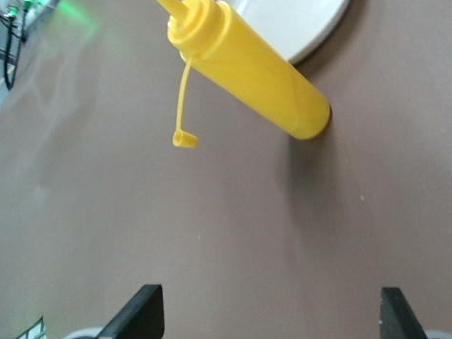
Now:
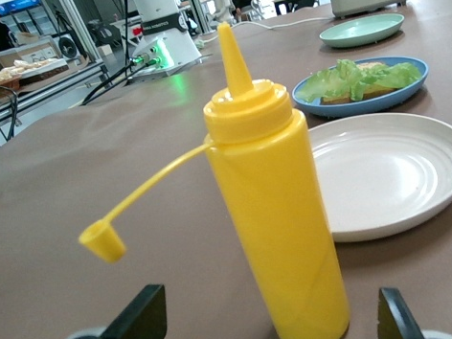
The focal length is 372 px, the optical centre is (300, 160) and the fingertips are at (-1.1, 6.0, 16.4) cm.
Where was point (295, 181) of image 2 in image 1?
[250, 47]
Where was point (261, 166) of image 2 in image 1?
[227, 52]
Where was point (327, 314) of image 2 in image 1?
[315, 108]
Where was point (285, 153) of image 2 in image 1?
[235, 36]
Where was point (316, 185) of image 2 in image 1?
[262, 40]
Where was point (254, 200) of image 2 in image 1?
[235, 73]
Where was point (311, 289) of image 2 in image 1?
[297, 100]
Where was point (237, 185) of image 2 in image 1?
[220, 70]
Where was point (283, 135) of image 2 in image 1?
[226, 26]
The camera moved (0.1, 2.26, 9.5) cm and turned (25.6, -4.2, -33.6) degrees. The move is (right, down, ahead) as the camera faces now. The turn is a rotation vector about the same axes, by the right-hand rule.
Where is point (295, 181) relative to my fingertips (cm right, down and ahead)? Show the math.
In image 1: (250, 47)
Lens distortion: small
Corrected for the turn = (250, 47) rotated by (-25.6, 4.2, 33.6) degrees = (299, 207)
Shift in y = 207 - 181 = 26 px
Pixels from centre = 207 - 160 = 47 px
Depth = (focal length * move down - pixels from centre * move ahead) / shift = (372 * 2.26 - 47 * 9.5) / 26 = (840.72 - 446.5) / 26 = 394.22 / 26 = 15.2 cm
Right of the camera = (x - centre x) * depth / focal length = (295 - 300) * 15.2 / 372 = -0.2 cm
Down from the camera = (y - centre y) * depth / focal length = (181 - 160) * 15.2 / 372 = 0.9 cm
Offset = (right, down, depth) - fingertips = (-0.2, 0.9, 15.2) - (-1.1, 6.0, 16.4) = (0.9, -5.1, -1.2) cm
Between the fingers? no
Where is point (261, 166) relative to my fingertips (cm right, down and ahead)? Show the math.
In image 1: (227, 52)
Lens distortion: small
Corrected for the turn = (227, 52) rotated by (-25.6, 4.2, 33.6) degrees = (278, 199)
Shift in y = 199 - 166 = 33 px
Pixels from centre = 199 - 160 = 39 px
Depth = (focal length * move down - pixels from centre * move ahead) / shift = (372 * 2.26 - 39 * 9.5) / 33 = (840.72 - 370.5) / 33 = 470.22 / 33 = 14.2 cm
Right of the camera = (x - centre x) * depth / focal length = (261 - 300) * 14.2 / 372 = -1.5 cm
Down from the camera = (y - centre y) * depth / focal length = (166 - 160) * 14.2 / 372 = 0.2 cm
Offset = (right, down, depth) - fingertips = (-1.5, 0.2, 14.2) - (-1.1, 6.0, 16.4) = (-0.4, -5.8, -2.2) cm
Between the fingers? no
